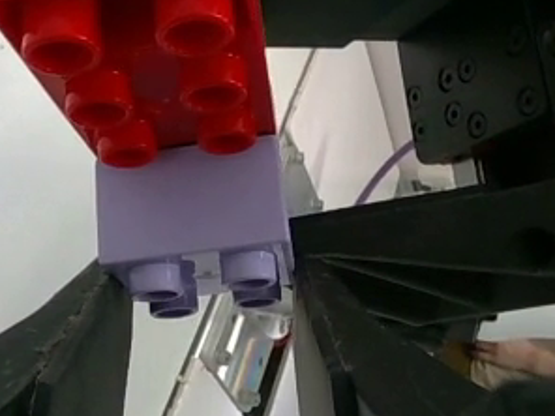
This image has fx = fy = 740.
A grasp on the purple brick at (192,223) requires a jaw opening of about 3 centimetres.
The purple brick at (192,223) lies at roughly 12 centimetres from the camera.
